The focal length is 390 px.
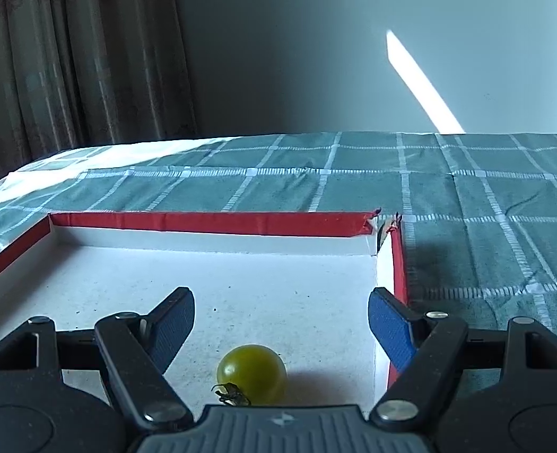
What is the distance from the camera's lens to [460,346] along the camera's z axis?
0.079 m

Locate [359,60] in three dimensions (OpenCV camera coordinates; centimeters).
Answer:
(22.3, -45.1, 100.3)

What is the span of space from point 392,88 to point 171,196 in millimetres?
776

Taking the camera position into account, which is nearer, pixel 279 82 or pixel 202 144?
pixel 202 144

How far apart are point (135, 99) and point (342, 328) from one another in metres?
1.164

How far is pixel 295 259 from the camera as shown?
30.2cm

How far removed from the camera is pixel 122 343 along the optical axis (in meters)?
0.081

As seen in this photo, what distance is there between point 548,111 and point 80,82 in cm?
124.1

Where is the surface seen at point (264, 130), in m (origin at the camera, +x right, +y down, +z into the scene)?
(-0.045, -0.307, 1.249)

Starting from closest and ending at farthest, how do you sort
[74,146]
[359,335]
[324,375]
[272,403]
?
[272,403] → [324,375] → [359,335] → [74,146]

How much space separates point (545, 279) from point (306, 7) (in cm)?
101.3

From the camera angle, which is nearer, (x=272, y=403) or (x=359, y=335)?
(x=272, y=403)

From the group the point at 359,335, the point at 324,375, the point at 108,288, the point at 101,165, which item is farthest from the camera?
the point at 101,165

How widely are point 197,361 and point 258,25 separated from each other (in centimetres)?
110.6

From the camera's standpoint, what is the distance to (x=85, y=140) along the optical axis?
40.19 inches

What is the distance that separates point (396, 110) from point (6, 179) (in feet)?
3.119

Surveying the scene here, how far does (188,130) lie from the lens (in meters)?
1.352

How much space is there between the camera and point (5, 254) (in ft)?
0.960

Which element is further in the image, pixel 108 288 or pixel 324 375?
pixel 108 288

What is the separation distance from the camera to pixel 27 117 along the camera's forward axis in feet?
2.719

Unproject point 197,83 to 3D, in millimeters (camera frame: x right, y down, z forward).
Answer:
(-282, -489, 1287)

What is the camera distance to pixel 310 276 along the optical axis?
282 millimetres

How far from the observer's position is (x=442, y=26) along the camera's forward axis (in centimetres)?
84.7
